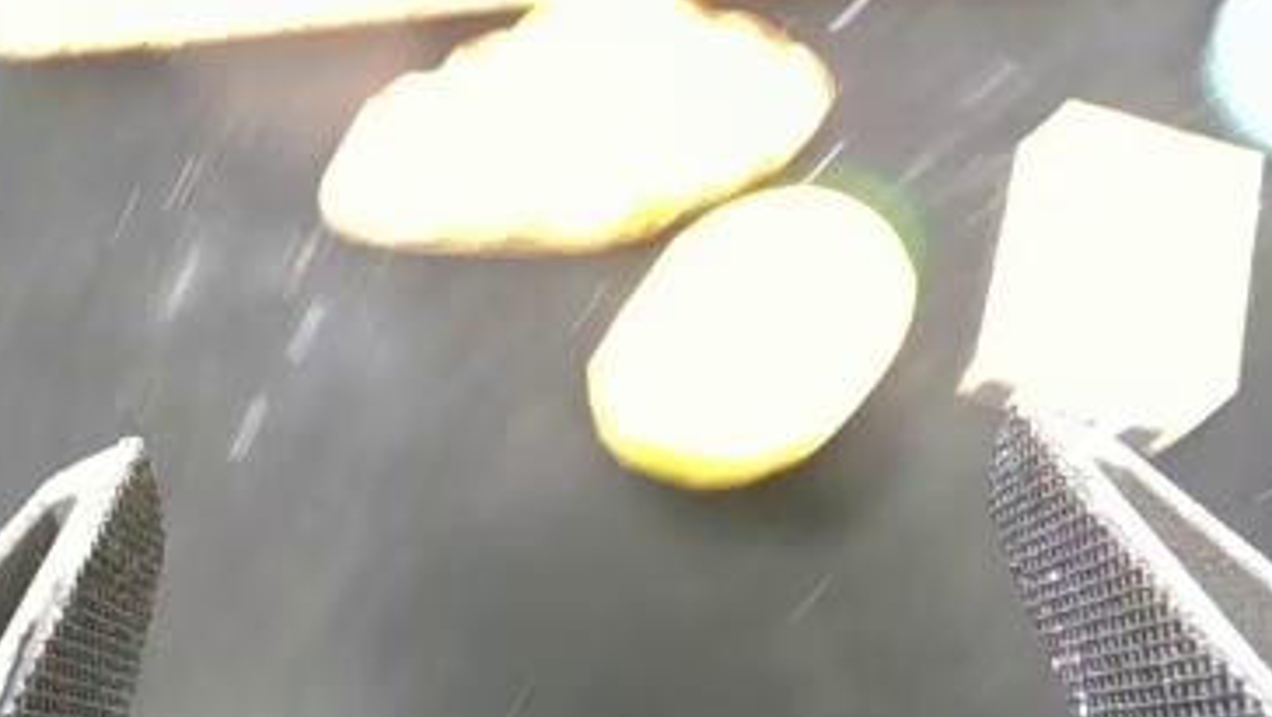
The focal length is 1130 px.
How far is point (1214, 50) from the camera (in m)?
0.416
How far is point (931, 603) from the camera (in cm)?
30.6
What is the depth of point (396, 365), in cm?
33.8
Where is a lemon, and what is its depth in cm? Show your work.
Pixel: (756, 330)
Edge pixels: (658, 263), (847, 418)
Size in the image = √((847 − 658)² + (418 − 263)²) = 244 px
Actual size ≈ 6.4 cm
Distance = focal length × actual size / size in the image = 1130 × 6.4 / 244 = 29.6 cm
